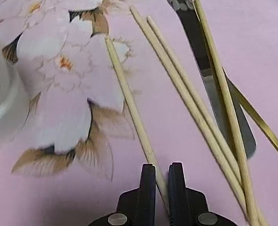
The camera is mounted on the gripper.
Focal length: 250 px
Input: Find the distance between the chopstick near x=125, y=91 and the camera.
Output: 15.2cm.
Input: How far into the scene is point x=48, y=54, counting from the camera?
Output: 15.6cm.
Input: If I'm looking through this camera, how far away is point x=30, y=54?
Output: 15.5cm.
